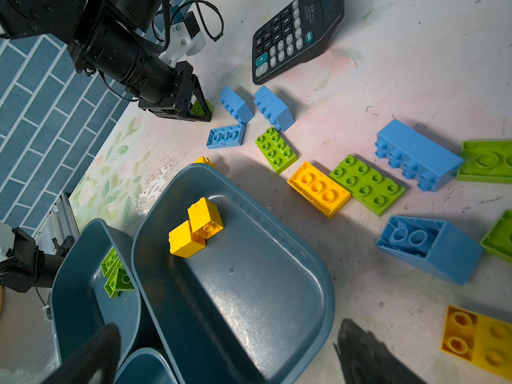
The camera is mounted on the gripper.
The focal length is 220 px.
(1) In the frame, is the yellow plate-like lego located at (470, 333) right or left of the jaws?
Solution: Right.
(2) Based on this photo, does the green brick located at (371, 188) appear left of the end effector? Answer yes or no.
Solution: No.
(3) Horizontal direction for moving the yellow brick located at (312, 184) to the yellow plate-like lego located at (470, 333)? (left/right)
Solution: Right.
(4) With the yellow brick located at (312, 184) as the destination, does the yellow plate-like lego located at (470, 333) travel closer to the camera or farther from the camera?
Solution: Farther.
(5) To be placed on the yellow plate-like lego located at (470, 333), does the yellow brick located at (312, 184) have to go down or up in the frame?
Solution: Down.
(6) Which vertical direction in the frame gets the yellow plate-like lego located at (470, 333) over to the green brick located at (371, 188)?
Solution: Up.
